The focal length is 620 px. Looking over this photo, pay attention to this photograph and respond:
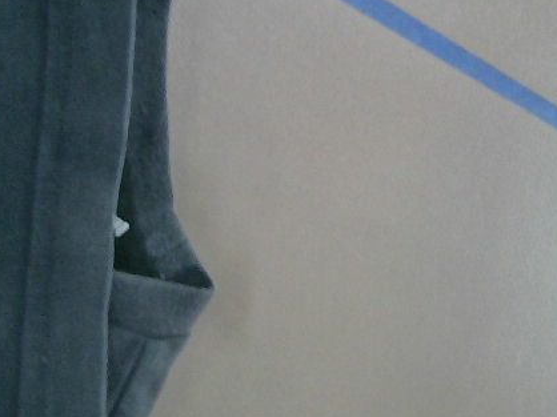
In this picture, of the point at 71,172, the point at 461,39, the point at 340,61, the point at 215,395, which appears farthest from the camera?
the point at 461,39

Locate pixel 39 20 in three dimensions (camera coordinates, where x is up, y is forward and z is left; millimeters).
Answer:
(49, 159, 62)

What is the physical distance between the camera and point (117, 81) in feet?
0.55

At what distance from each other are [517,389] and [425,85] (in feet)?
0.47

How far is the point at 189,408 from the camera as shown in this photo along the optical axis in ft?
0.65

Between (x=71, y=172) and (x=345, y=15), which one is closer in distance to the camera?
(x=71, y=172)

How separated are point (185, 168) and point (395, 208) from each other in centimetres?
9.0

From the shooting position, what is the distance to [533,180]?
0.952ft

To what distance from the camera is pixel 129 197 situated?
18.0cm

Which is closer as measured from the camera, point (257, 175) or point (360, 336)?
point (257, 175)

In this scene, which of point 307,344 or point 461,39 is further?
point 461,39

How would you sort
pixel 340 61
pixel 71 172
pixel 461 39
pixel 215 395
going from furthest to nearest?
pixel 461 39 → pixel 340 61 → pixel 215 395 → pixel 71 172

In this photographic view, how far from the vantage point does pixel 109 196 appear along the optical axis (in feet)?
0.55

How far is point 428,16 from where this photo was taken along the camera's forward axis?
0.838 ft

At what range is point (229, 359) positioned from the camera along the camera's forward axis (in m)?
0.21

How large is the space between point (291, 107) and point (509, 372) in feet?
0.53

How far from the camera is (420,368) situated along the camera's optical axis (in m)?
0.25

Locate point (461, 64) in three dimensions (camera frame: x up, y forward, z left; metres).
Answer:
(0.062, 0.266, -0.078)

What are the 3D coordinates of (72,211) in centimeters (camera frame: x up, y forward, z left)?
(-0.1, 16.2, 5.5)

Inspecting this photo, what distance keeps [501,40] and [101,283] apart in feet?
0.69

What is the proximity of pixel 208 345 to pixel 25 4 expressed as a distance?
11.6 cm

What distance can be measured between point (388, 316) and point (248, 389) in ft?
0.22

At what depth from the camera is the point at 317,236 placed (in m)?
0.23
